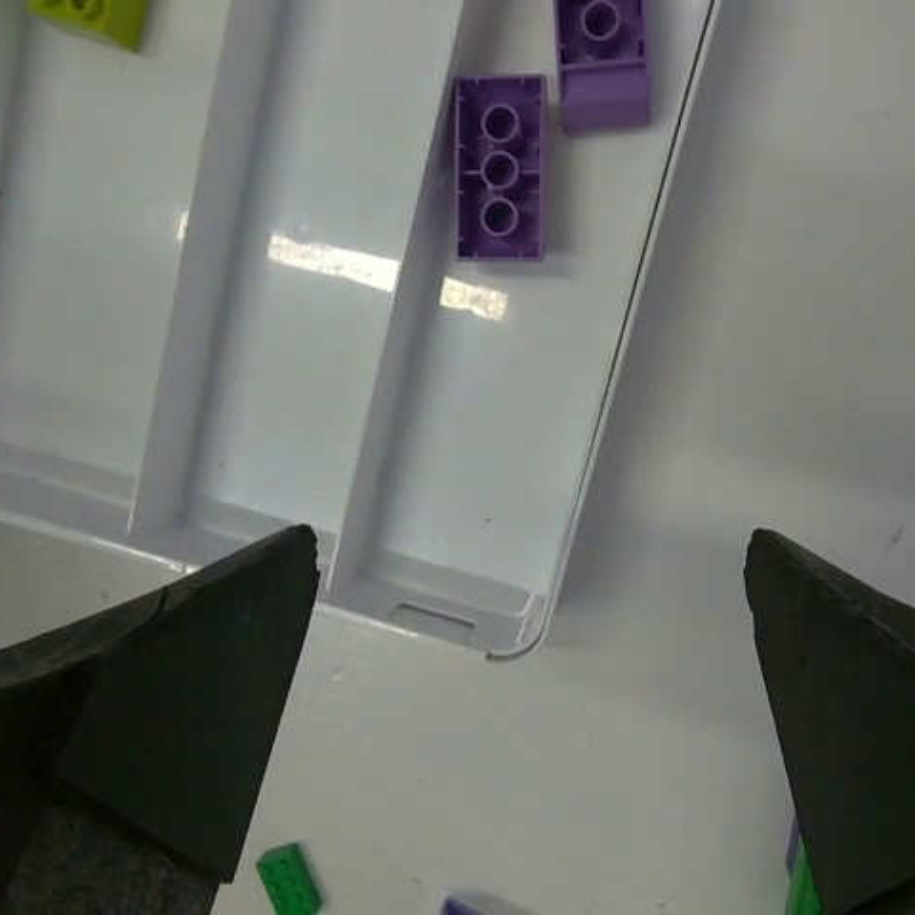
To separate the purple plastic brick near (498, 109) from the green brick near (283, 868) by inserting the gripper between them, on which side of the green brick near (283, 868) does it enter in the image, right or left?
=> right
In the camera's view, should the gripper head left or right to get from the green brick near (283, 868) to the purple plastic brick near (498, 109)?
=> right
